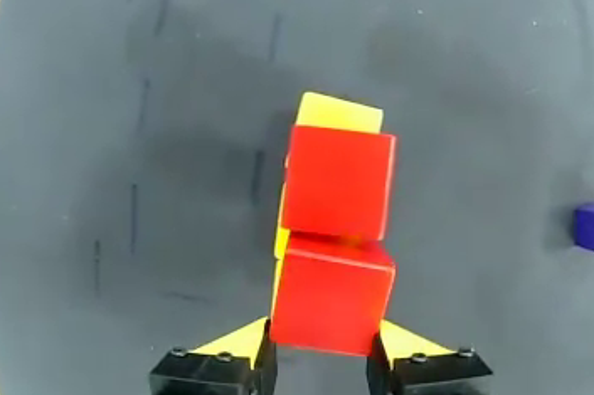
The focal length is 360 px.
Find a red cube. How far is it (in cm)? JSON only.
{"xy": [340, 172], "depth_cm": 9.8}
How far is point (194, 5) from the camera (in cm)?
21.0
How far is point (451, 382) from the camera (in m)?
0.065
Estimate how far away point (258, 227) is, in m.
0.218
